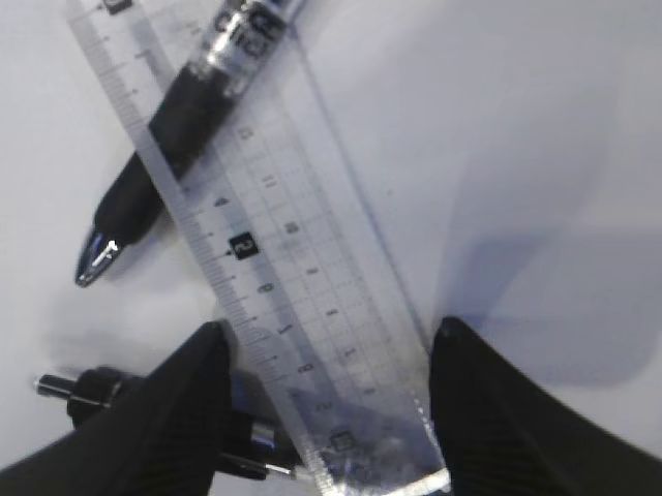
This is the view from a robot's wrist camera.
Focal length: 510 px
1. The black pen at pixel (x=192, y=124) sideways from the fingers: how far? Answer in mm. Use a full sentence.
Lining my fingers up with the black pen at pixel (x=192, y=124) takes a sideways move of 28 mm to the left.
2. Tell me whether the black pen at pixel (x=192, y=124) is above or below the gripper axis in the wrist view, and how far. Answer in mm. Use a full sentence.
In the end effector frame, the vertical misalignment between the approach axis and the black pen at pixel (x=192, y=124) is 49 mm up.
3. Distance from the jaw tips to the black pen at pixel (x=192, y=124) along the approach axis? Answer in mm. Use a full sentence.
Along the tool axis, the black pen at pixel (x=192, y=124) sits beyond the tool tip by 8 mm.
